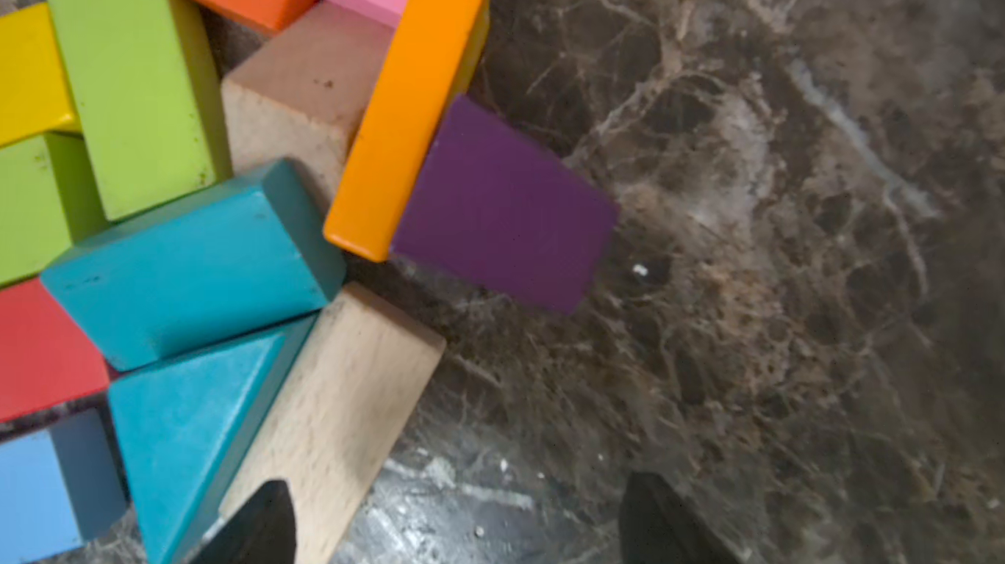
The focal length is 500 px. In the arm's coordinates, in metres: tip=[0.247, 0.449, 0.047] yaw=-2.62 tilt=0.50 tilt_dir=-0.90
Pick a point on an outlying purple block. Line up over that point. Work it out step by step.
Outlying purple block: pixel (505, 207)
Where the gripper would land: (474, 435)
Gap right in the picture ≈ 0.008 m
Gap up in the picture ≈ 0.053 m
Picture right, in the arm's axes = (cos(yaw), sin(yaw)) = (cos(-2.62), sin(-2.62)) = (-0.867, -0.498)
Picture up, in the arm's axes = (-sin(yaw), cos(yaw)) = (0.498, -0.867)
Move = gap right * picture right + gap up * picture up = 0.008 * (-0.867, -0.498) + 0.053 * (0.498, -0.867) = (0.019, -0.050) m
Target = tip + move = (0.247, 0.449) + (0.019, -0.050) = (0.266, 0.399) m
Length of the move = sqrt(0.019^2 + (-0.050)^2) = 0.053 m
Lined up to begin with (within 0.02 m)? 0.053 >= 0.02, so no
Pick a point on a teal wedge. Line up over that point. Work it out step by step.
Teal wedge: pixel (187, 432)
Where the gripper would land: (474, 435)
Gap right in the picture ≈ -0.060 m
Gap up in the picture ≈ 0.008 m
Picture right, in the arm's axes = (cos(yaw), sin(yaw)) = (cos(-2.62), sin(-2.62)) = (-0.867, -0.498)
Picture up, in the arm's axes = (-sin(yaw), cos(yaw)) = (0.498, -0.867)
Move = gap right * picture right + gap up * picture up = -0.060 * (-0.867, -0.498) + 0.008 * (0.498, -0.867) = (0.056, 0.023) m
Target = tip + move = (0.247, 0.449) + (0.056, 0.023) = (0.303, 0.472) m
Length of the move = sqrt(0.056^2 + 0.023^2) = 0.061 m
Lined up to begin with (within 0.02 m)? 0.061 >= 0.02, so no
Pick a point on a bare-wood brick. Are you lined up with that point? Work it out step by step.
Bare-wood brick: pixel (337, 418)
Where the gripper would land: (474, 435)
Gap right in the picture ≈ -0.032 m
Gap up in the picture ≈ 0.008 m
Picture right, in the arm's axes = (cos(yaw), sin(yaw)) = (cos(-2.62), sin(-2.62)) = (-0.867, -0.498)
Picture up, in the arm's axes = (-sin(yaw), cos(yaw)) = (0.498, -0.867)
Move = gap right * picture right + gap up * picture up = -0.032 * (-0.867, -0.498) + 0.008 * (0.498, -0.867) = (0.032, 0.009) m
Target = tip + move = (0.247, 0.449) + (0.032, 0.009) = (0.279, 0.458) m
Length of the move = sqrt(0.032^2 + 0.009^2) = 0.033 m
Lined up (within 0.02 m)? 0.033 >= 0.02, so no
